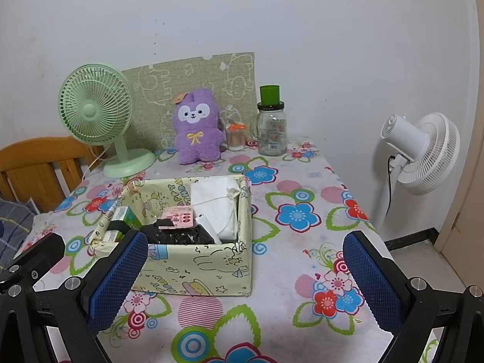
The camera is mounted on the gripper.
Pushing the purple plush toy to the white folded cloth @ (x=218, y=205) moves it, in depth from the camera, closer
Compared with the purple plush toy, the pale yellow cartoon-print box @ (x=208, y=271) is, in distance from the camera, closer.
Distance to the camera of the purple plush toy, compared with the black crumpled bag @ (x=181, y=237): farther.
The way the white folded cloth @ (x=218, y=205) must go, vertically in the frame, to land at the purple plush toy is up.
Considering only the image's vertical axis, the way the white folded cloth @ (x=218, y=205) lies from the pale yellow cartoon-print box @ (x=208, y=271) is up.
